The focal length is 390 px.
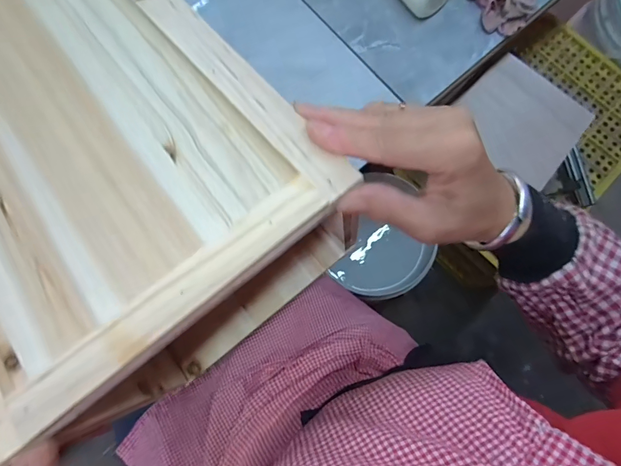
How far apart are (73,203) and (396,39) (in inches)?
16.92

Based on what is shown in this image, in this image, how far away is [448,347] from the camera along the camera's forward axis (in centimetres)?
118.3

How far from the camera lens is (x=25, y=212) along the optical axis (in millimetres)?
248

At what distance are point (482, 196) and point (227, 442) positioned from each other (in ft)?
1.344

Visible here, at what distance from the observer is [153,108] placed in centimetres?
25.6

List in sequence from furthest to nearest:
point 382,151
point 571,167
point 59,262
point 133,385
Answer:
point 571,167, point 133,385, point 59,262, point 382,151

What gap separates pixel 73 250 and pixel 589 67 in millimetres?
1160

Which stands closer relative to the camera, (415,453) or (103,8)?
(415,453)

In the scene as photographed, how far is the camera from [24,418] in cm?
20.8

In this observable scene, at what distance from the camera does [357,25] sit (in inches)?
19.70

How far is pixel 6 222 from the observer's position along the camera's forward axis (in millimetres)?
247

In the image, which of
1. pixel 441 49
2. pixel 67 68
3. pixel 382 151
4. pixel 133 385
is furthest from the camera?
pixel 441 49

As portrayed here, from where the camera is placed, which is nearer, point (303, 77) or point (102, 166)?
point (102, 166)

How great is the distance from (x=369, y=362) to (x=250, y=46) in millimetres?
443

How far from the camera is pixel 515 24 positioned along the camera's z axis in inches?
19.27

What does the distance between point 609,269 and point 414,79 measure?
1.061ft

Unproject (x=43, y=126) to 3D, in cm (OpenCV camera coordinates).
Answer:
(-17.0, -6.9, 26.0)

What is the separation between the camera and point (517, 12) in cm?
47.6

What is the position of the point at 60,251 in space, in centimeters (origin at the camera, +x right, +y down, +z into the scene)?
(-14.4, 1.0, 23.9)

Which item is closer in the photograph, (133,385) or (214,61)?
(214,61)

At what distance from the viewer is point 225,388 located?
0.529 metres

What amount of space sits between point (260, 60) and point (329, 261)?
0.955 feet

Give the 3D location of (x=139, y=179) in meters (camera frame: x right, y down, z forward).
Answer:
(-0.103, -0.033, 0.244)
